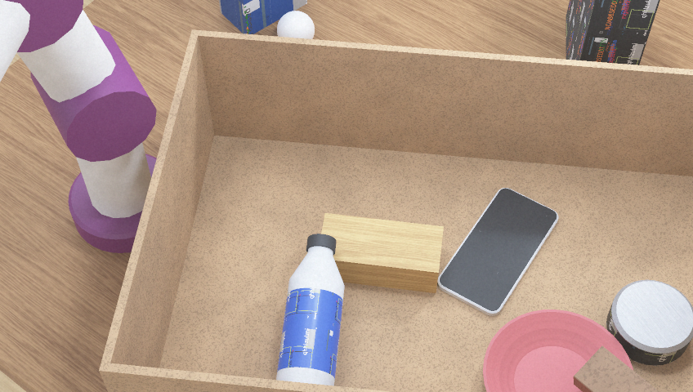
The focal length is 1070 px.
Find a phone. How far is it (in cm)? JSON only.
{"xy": [498, 251], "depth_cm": 115.2}
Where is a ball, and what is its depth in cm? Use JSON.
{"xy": [296, 25], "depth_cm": 130.7}
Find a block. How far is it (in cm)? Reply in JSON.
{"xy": [386, 251], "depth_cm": 111.3}
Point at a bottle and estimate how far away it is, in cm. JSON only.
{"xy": [312, 317], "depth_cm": 103.4}
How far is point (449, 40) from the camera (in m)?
1.351
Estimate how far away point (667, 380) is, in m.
1.072
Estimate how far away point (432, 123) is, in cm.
119.6
